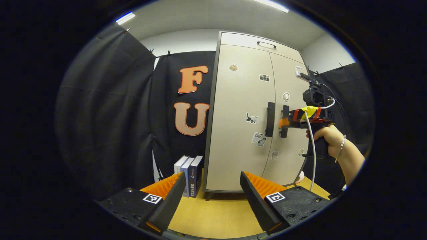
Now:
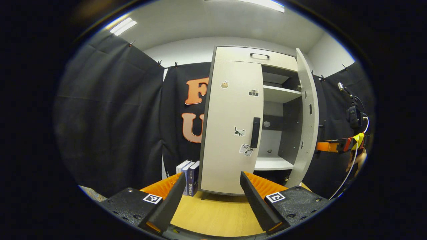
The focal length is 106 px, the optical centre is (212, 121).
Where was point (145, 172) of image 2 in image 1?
[135, 171]
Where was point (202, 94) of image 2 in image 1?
[198, 82]
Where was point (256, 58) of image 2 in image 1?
[263, 46]
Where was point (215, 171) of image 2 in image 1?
[224, 167]
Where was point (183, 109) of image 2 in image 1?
[175, 98]
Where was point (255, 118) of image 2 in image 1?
[269, 103]
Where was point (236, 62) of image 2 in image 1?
[243, 47]
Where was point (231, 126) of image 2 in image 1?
[242, 112]
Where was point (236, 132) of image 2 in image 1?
[248, 118]
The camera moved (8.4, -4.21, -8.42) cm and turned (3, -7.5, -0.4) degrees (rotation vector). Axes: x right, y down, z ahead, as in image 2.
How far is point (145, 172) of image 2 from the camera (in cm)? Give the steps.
Same point in image 1: (135, 171)
Lens distortion: too large to triangulate
Depth by eye: about 82.4 cm
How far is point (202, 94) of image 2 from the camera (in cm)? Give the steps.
Same point in image 1: (198, 82)
Lens distortion: too large to triangulate
Depth by eye: about 98.3 cm
